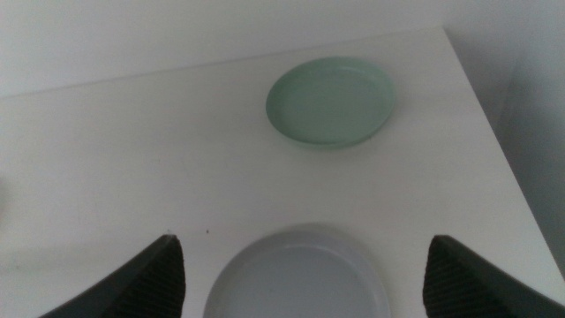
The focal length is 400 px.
How much more must the gripper move forward for its fingers to be level with the grey bowl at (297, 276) (inches)? Leave out the unit.
Answer: 9.9
How far above or below the gripper's pointing line is the grey bowl in the wrist camera image (inches)?
Answer: 7.3 down
